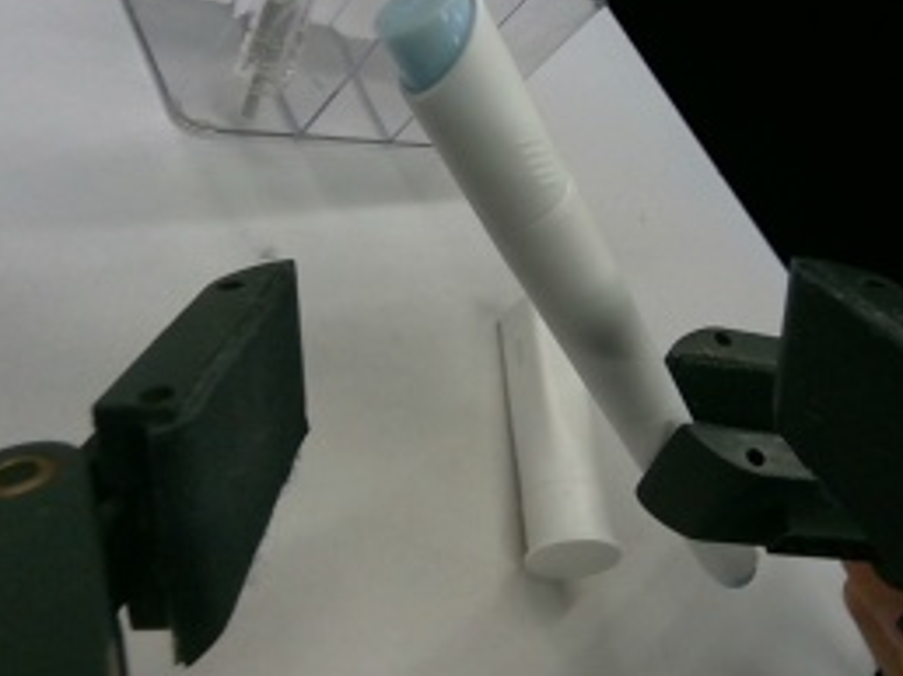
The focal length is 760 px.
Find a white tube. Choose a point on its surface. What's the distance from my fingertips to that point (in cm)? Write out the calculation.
Where the fingertips would meet: pixel (547, 306), depth ≈ 11.4 cm
White tube: pixel (470, 99), depth ≈ 8.2 cm
Forward = object depth − fingertip depth = 8.2 − 11.4 = -3.2 cm
Right of the fingertips ≈ -1.1 cm
Down from the fingertips ≈ -2.4 cm
Total distance = √(forward² + right² + down²) = √((-3.2)² + (-1.1)² + (-2.4)²) = 4.1 cm
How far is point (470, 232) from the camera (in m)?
0.291
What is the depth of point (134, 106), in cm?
21.4
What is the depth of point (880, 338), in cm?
7.4
